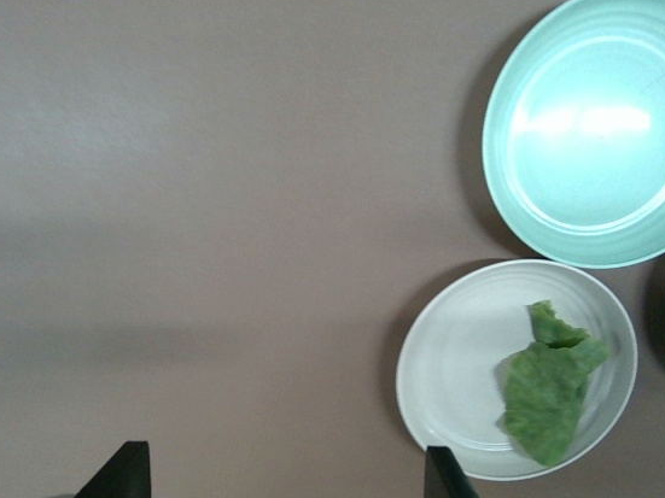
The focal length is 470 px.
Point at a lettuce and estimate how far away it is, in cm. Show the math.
Location: (548, 375)
Edges: (521, 445), (570, 327)
Size in pixels = sqrt((570 - 521)^2 + (445 - 327)^2) = 128 px
Actual size: about 11.4 cm
Distance from the camera = focal length * actual size / size in pixels = 470 * 11.4 / 128 = 41.9 cm
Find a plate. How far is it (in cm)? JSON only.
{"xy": [462, 339], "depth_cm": 40.0}
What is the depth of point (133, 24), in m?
0.339
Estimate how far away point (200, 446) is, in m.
0.425
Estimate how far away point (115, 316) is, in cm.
39.4
